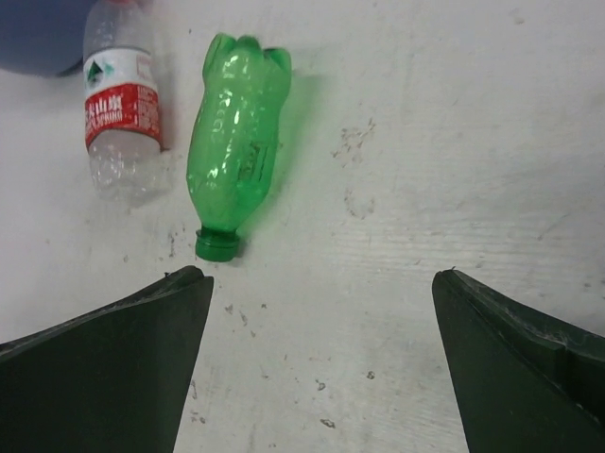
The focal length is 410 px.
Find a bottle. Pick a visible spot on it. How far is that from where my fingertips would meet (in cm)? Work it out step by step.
Where the fingertips would meet: at (320, 276), depth ≈ 14.9 cm
Bottle: at (247, 71), depth ≈ 26.8 cm
Forward = object depth - fingertip depth = 26.8 - 14.9 = 11.9 cm
Right of the fingertips ≈ -5.1 cm
Down from the fingertips ≈ -12.0 cm
Straight-line distance = sqrt(forward^2 + right^2 + down^2) = sqrt(11.9^2 + (-5.1)^2 + (-12.0)^2) = 17.7 cm
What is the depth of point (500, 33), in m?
0.26
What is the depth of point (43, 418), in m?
0.06
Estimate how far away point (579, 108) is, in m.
0.23
